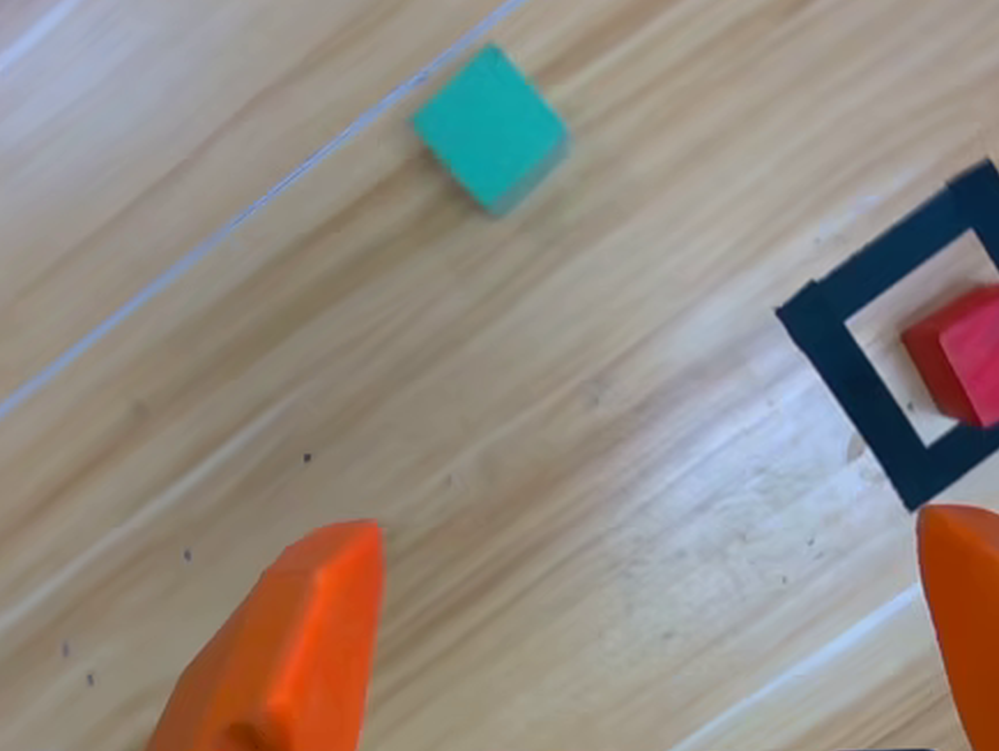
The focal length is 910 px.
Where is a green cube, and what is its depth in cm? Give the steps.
Pixel: (489, 127)
Edge pixels: (451, 174), (537, 87)
Size in the image = √((537 - 451)² + (174 - 87)²) = 122 px
Physical size ≈ 4.2 cm
Depth = focal length · physical size / size in the image = 910 · 4.2 / 122 = 31.3 cm
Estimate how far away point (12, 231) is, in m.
0.35
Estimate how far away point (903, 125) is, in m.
0.35
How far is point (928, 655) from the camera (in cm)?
39.4
